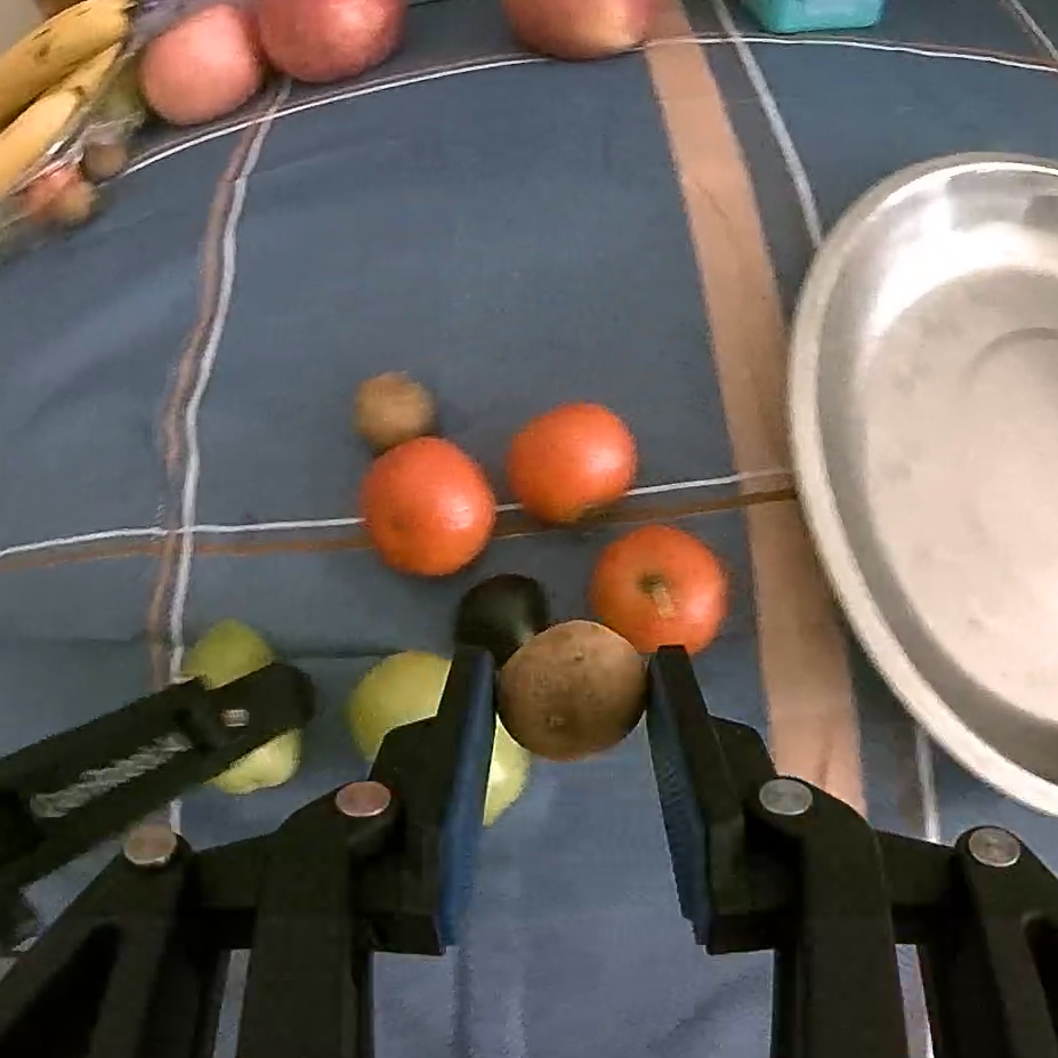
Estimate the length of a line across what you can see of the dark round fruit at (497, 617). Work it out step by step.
Physical size ≈ 2.7 cm
Edges: (465, 645), (539, 582)
Size in pixels = √((539 − 465)² + (645 − 582)²) = 97 px
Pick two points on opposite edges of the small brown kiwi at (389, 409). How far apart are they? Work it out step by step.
Physical size ≈ 2.7 cm
Edges: (354, 424), (431, 393)
Size in pixels = √((431 − 354)² + (424 − 393)²) = 83 px
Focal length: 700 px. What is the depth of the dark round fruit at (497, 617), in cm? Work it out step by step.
Distance from the camera = focal length × physical size ÷ size in pixels = 700 × 2.7 ÷ 97 = 19.5 cm
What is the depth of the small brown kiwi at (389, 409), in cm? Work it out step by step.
Distance from the camera = focal length × physical size ÷ size in pixels = 700 × 2.7 ÷ 83 = 22.8 cm
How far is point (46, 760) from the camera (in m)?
0.082
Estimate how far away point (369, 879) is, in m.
0.067
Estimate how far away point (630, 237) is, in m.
0.242
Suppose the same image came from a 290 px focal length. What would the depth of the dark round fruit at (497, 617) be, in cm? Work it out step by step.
Distance from the camera = focal length × physical size ÷ size in pixels = 290 × 2.7 ÷ 97 = 8.1 cm
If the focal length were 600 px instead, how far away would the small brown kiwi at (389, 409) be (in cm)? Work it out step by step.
Distance from the camera = focal length × physical size ÷ size in pixels = 600 × 2.7 ÷ 83 = 19.5 cm
